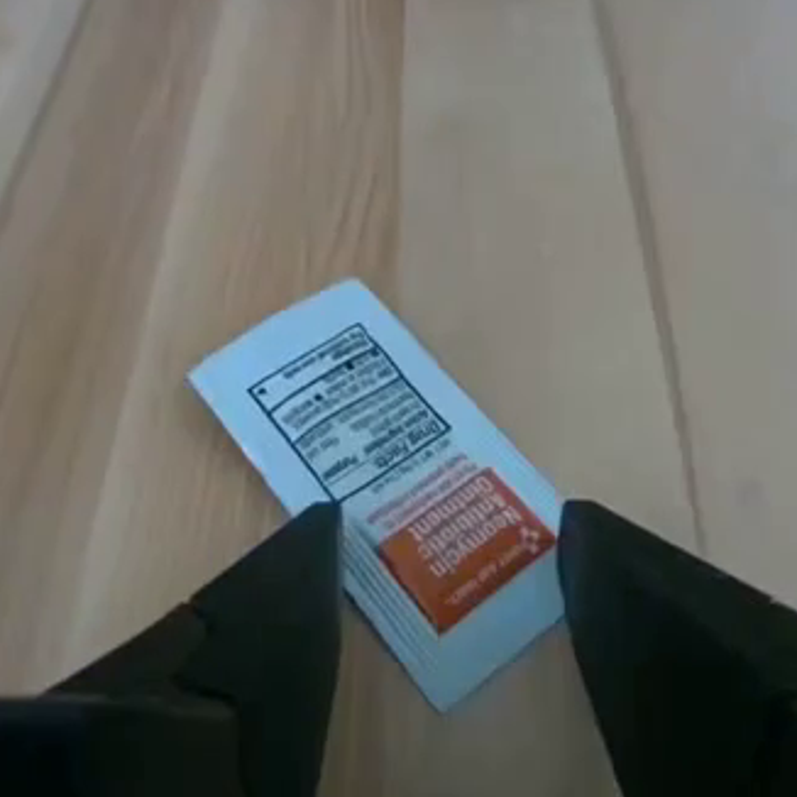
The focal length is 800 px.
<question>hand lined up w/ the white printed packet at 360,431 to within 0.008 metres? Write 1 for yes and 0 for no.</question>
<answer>0</answer>
